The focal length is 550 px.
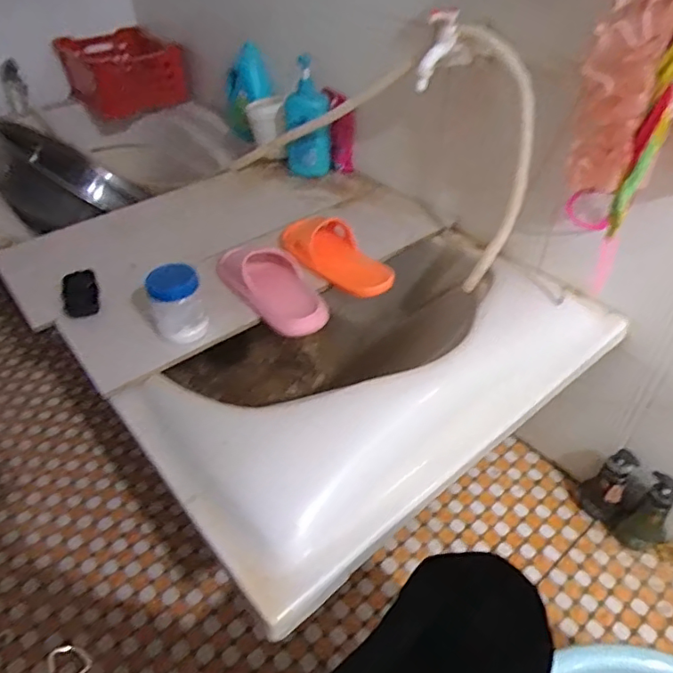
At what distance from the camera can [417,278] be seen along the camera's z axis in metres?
1.09

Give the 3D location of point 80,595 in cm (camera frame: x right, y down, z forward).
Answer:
(-44.4, 44.9, 94.8)

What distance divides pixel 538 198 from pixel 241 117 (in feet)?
2.86

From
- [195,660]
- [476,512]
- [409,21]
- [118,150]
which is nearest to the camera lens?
[195,660]

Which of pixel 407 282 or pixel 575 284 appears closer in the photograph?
pixel 575 284

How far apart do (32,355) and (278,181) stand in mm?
820

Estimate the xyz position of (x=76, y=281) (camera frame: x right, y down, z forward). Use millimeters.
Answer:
(-439, -92, 921)

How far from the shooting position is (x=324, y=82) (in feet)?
3.80

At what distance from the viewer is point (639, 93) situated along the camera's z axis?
0.64 metres

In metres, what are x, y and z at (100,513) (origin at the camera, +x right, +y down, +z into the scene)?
(-0.470, 0.352, 1.087)

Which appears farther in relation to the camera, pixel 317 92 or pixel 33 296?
pixel 317 92

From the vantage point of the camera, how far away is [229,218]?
1.12 meters

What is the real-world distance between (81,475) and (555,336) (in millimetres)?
975

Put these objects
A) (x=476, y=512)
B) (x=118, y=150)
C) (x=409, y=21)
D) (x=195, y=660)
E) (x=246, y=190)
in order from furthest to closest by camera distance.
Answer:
(x=118, y=150) → (x=246, y=190) → (x=476, y=512) → (x=409, y=21) → (x=195, y=660)

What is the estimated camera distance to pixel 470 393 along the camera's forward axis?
0.71 meters

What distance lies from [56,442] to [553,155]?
1151 millimetres

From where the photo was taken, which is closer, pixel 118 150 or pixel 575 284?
pixel 575 284

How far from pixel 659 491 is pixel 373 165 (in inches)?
32.49

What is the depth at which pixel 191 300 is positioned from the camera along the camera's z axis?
76.2 centimetres

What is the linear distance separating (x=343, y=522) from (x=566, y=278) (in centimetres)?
61.7

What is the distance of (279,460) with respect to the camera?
0.65 meters

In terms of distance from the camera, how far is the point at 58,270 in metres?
0.90

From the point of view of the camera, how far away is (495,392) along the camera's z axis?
28.39 inches
